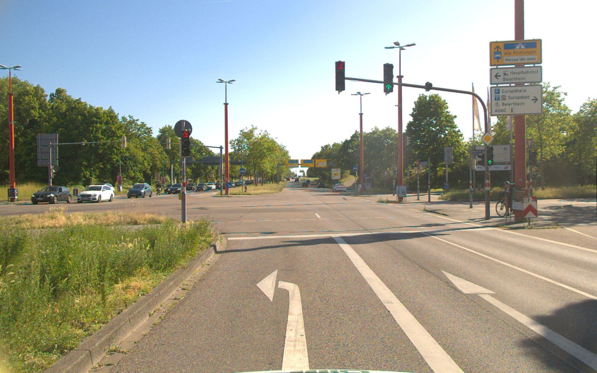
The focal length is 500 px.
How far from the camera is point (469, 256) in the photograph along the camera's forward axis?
10.6m

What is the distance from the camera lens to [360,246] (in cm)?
1221

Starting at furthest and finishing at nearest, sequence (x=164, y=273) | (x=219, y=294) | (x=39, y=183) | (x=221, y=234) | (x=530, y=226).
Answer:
(x=39, y=183), (x=530, y=226), (x=221, y=234), (x=164, y=273), (x=219, y=294)

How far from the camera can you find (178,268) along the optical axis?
8007mm

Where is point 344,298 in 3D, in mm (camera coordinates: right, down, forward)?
(560, 1484, 6765)

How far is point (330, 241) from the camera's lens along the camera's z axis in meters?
13.2

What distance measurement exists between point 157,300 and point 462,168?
78692mm

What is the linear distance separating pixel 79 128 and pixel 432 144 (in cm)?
5105

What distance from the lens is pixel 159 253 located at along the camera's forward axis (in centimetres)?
792

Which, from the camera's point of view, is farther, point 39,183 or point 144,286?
point 39,183

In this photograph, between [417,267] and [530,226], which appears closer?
[417,267]

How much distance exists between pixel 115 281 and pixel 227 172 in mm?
52074

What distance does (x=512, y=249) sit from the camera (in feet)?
38.8

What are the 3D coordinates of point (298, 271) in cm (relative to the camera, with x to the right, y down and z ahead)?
(-8, 146, 872)

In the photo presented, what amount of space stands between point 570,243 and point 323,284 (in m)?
8.56

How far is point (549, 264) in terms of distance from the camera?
385 inches

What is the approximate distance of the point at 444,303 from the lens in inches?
259

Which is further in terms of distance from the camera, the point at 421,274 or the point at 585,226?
the point at 585,226

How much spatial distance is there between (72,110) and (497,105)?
229 feet

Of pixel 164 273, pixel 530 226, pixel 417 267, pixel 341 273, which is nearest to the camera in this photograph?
pixel 164 273

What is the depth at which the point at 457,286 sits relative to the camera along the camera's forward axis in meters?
7.65

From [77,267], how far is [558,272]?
25.6 feet

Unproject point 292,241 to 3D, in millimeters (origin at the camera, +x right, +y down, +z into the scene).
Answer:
(-282, 1445, 13103)
